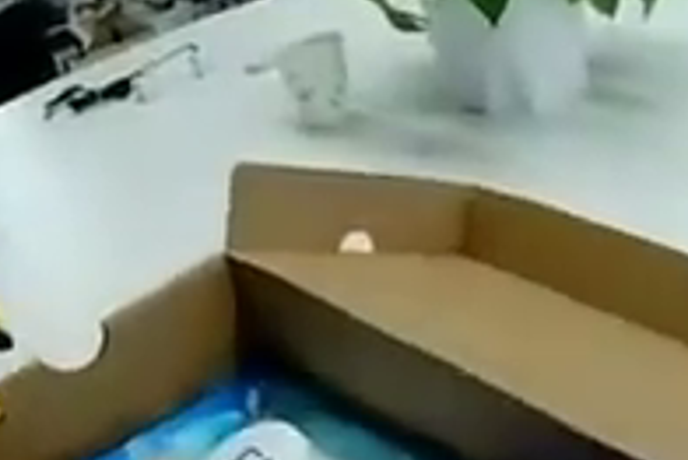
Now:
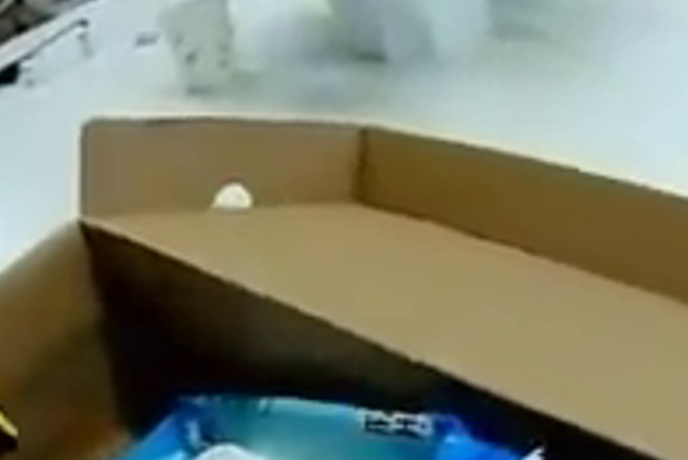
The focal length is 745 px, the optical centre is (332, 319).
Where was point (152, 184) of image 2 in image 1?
[289, 225]
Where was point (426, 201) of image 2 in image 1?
[525, 259]
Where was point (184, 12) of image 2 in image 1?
[299, 51]
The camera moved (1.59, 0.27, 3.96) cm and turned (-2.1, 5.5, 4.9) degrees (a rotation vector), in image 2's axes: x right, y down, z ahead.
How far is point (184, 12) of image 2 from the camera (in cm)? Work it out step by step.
Same point in image 1: (299, 51)
Lens distortion: too large to triangulate
Depth by eye ≈ 63.0 cm
